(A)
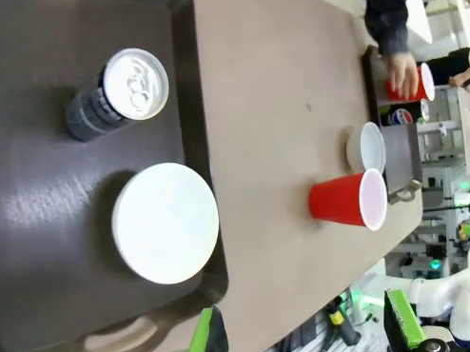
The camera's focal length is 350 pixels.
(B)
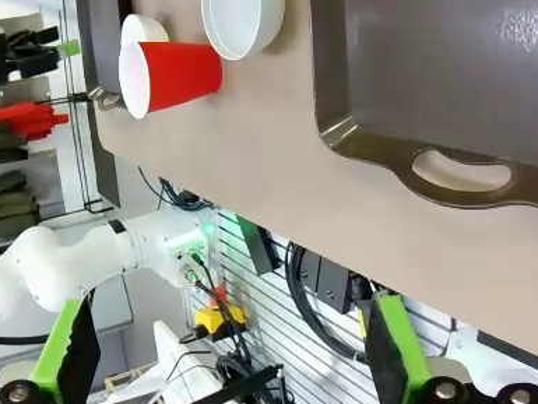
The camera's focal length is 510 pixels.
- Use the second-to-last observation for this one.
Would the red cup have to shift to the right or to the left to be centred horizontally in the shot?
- Left.
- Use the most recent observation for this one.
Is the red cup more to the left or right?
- Left.
